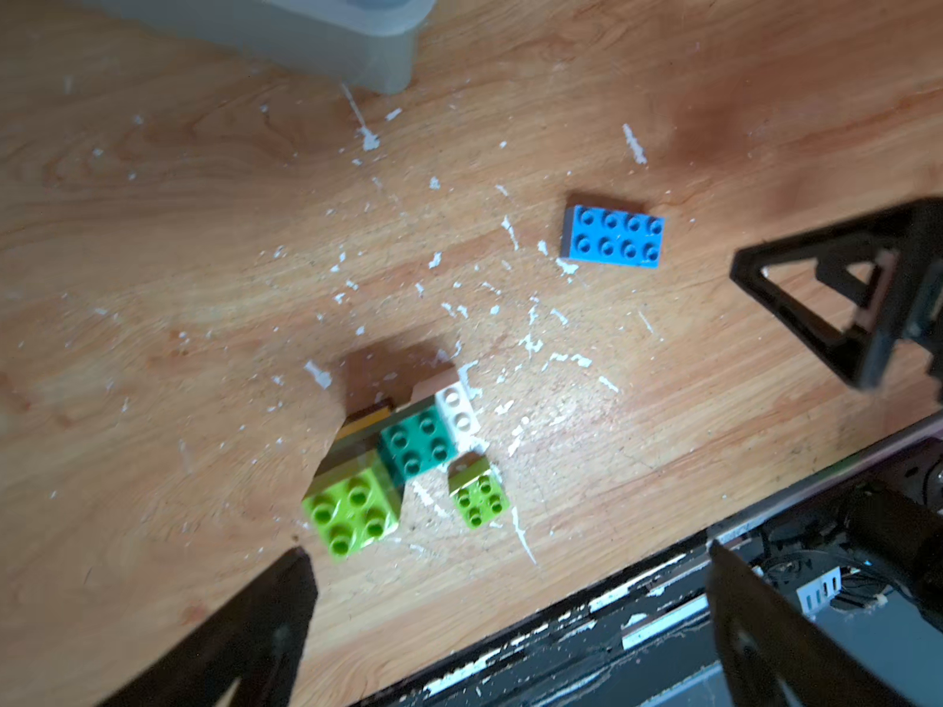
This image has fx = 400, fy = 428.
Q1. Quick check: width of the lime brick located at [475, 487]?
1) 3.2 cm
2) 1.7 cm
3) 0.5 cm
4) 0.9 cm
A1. 1) 3.2 cm

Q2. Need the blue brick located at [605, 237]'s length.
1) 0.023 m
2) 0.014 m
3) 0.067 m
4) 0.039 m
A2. 3) 0.067 m

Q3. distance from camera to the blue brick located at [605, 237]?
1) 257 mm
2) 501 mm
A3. 1) 257 mm

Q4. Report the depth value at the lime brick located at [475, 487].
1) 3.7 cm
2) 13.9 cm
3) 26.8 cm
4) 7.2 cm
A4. 3) 26.8 cm

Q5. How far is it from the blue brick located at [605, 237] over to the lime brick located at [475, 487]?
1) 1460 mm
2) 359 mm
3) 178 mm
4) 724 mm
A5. 3) 178 mm

